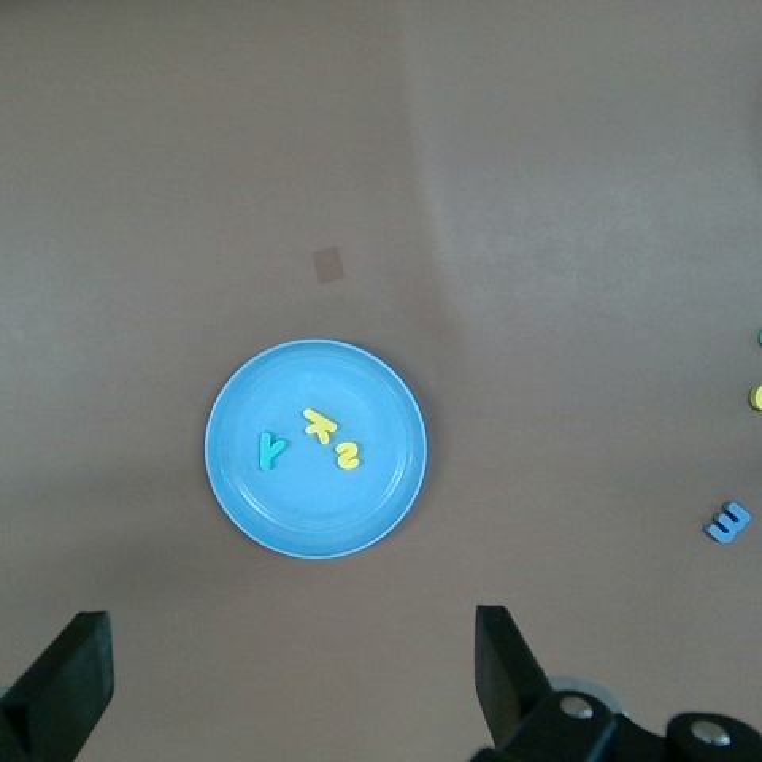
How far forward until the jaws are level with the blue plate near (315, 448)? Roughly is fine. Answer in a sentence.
Looking down the gripper's axis, the fingertips are behind the blue plate near (315, 448) by 40 centimeters.
